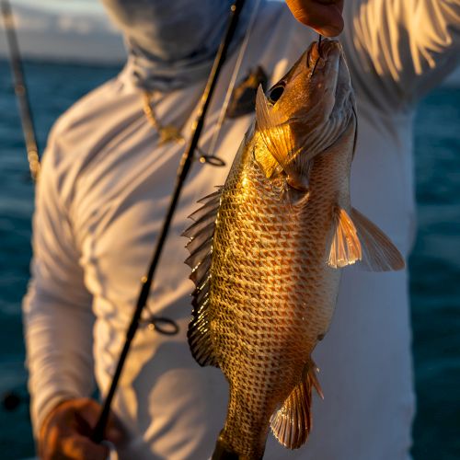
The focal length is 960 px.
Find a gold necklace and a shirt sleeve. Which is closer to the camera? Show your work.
Gold necklace: at (160, 128), depth ≈ 125.4 cm
Shirt sleeve: at (56, 304), depth ≈ 146.9 cm
Compare the depths: 125.4 < 146.9
Answer: gold necklace
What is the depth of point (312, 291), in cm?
84.2
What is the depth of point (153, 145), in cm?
125.4
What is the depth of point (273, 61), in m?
1.163
